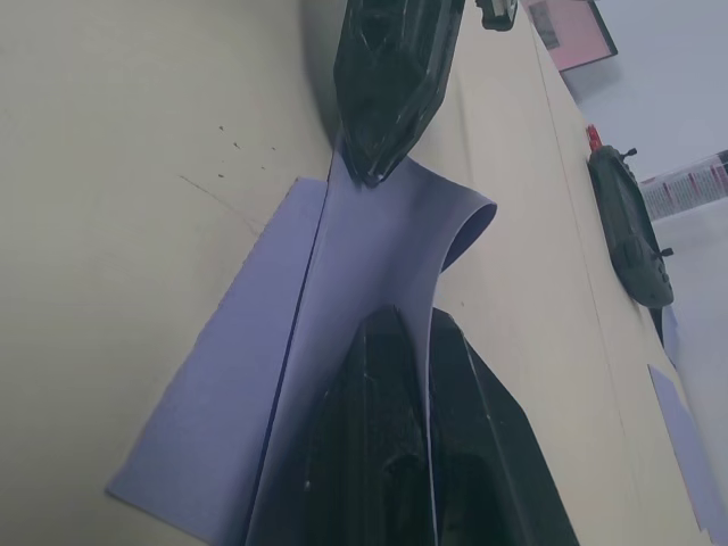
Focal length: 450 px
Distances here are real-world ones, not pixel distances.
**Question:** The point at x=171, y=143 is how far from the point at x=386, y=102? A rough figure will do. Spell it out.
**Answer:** Two inches.

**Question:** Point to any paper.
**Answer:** x=341, y=262

